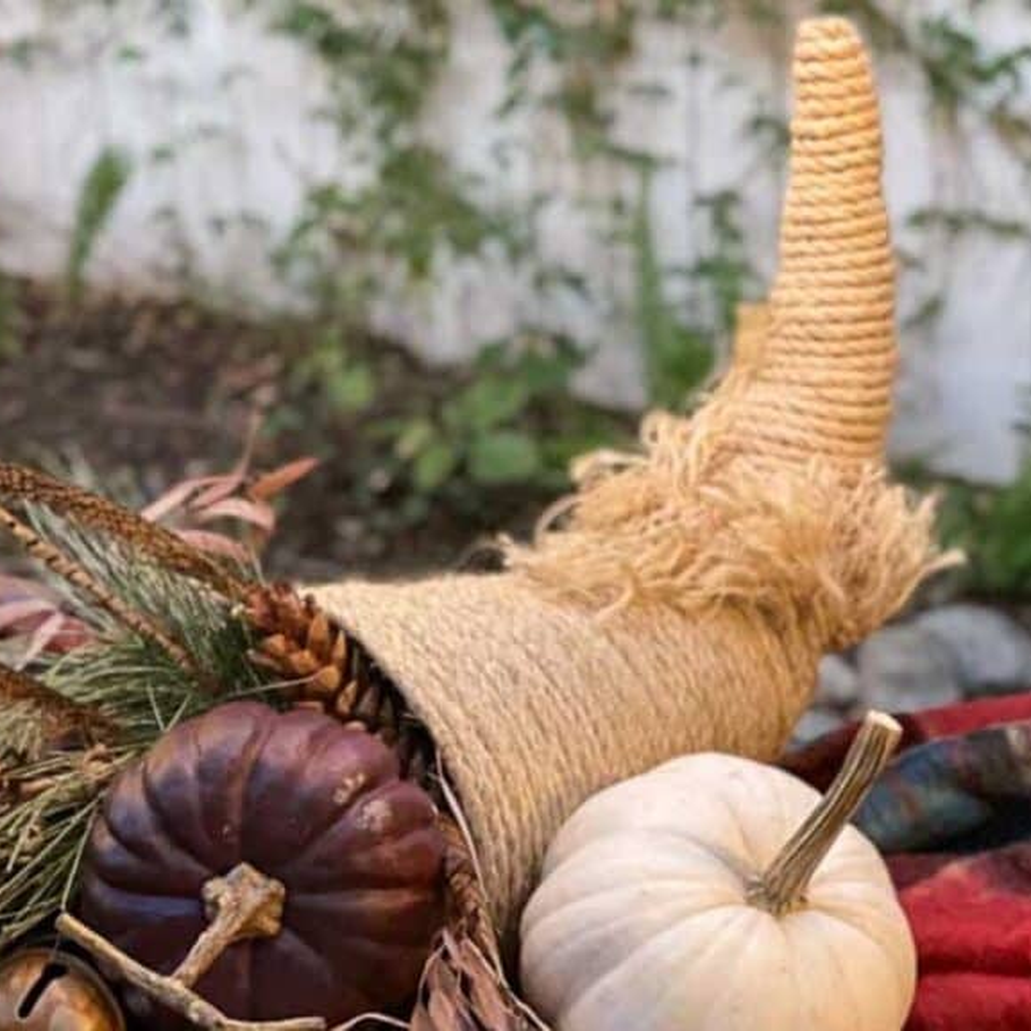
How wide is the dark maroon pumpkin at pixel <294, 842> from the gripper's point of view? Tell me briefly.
Just about 9.0 centimeters.

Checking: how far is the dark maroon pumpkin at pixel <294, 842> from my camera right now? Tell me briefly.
73.4 centimeters from the camera.

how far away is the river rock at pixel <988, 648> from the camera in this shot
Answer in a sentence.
That's 163.1 centimeters.

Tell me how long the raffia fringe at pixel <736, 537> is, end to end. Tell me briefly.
13.7 centimeters.

